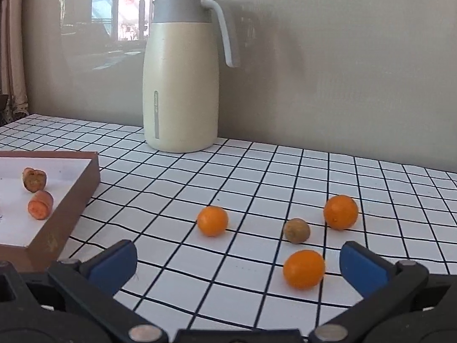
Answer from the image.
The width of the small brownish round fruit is 28 mm.
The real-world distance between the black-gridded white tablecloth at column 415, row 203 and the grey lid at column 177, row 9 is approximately 460 mm.
